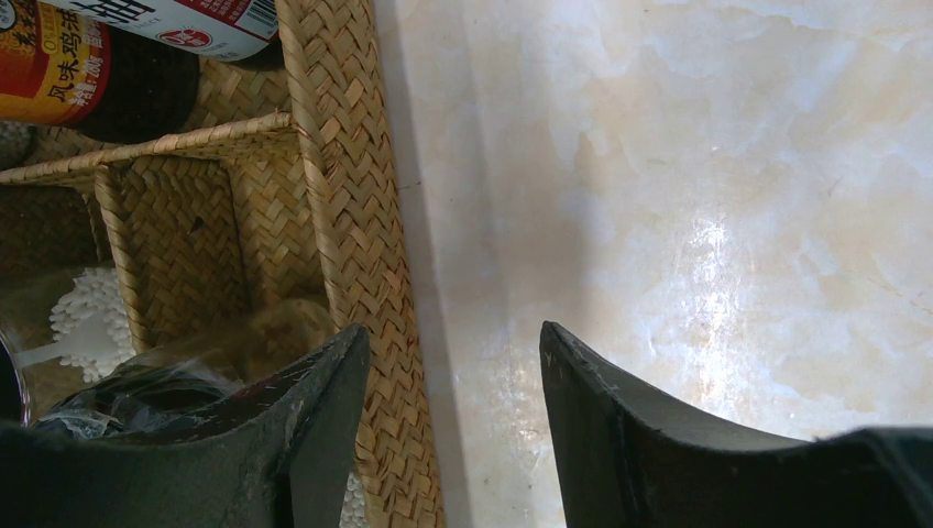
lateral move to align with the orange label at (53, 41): left by 12.8 cm
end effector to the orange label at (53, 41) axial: 7.2 cm
